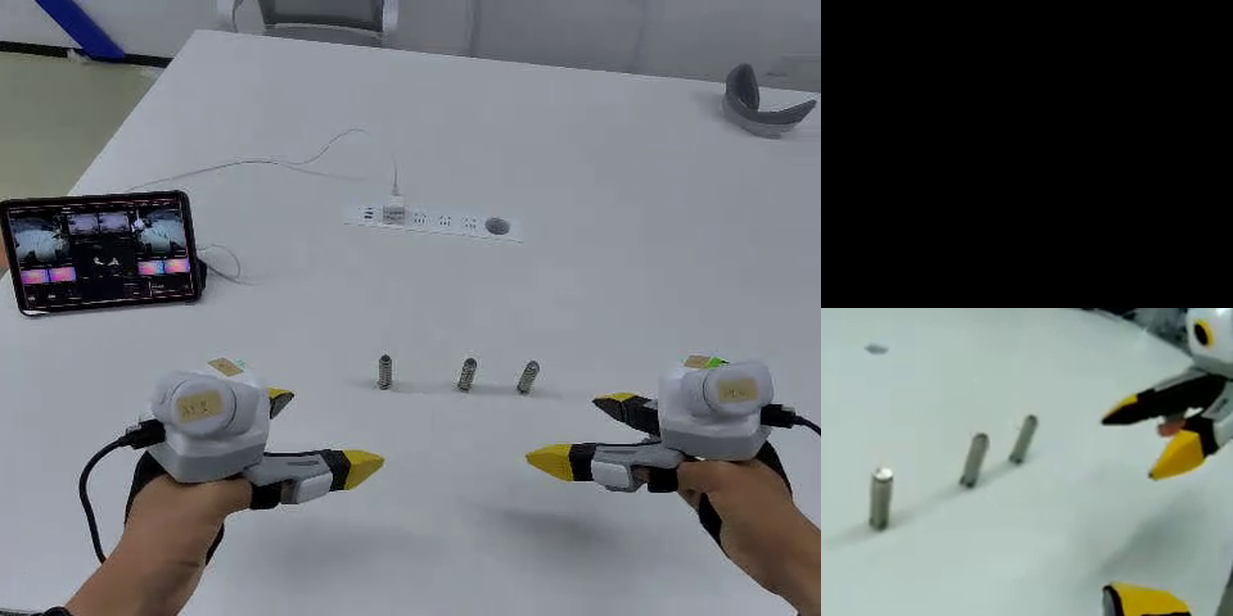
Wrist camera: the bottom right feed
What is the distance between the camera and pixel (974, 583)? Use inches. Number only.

9.4

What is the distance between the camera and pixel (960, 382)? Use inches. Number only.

18.8

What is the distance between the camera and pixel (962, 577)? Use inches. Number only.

9.5

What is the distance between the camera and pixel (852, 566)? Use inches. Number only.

8.2

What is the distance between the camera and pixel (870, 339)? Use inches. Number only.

20.0

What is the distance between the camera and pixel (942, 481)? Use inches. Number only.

12.2

